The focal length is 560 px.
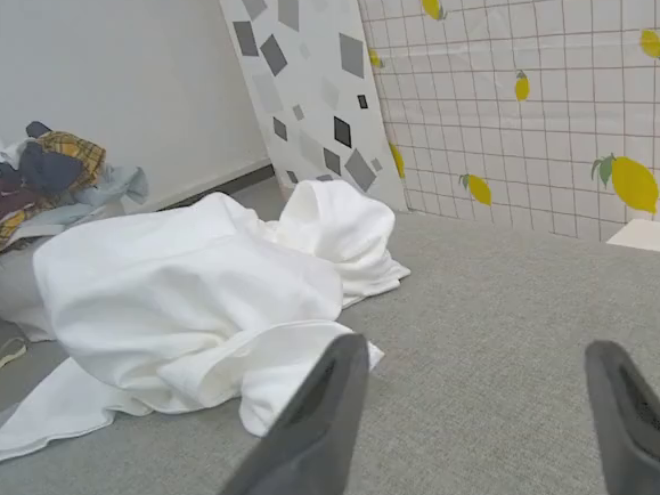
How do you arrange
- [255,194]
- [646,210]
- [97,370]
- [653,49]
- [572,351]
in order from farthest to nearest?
[255,194]
[646,210]
[653,49]
[97,370]
[572,351]

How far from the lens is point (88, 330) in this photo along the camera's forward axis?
31.1 centimetres

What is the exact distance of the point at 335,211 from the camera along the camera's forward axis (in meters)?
0.376

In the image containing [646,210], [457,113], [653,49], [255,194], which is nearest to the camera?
[653,49]

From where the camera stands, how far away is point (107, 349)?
0.312 metres

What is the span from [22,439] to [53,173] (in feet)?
3.736

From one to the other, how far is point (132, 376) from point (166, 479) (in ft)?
0.201

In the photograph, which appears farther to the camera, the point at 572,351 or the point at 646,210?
the point at 646,210

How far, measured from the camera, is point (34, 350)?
1.489 metres

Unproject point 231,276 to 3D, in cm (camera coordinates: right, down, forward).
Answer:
(-4.8, 1.6, 30.2)

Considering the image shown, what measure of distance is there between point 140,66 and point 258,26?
0.609 m

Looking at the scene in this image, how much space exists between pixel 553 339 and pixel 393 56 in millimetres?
985

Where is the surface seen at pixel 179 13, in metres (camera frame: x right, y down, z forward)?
(-0.460, -0.738, 1.983)

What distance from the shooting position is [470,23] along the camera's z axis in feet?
3.251

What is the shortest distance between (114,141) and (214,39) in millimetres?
471

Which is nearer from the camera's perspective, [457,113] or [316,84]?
[457,113]

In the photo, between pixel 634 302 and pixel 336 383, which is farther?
pixel 634 302

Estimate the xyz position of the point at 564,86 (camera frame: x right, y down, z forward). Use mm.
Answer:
(382, -267, 892)

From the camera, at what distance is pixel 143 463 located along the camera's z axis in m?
0.310

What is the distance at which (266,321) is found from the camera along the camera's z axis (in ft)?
1.002

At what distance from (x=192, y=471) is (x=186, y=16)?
6.362 feet

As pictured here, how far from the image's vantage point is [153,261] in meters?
0.304

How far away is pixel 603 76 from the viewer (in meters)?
0.829
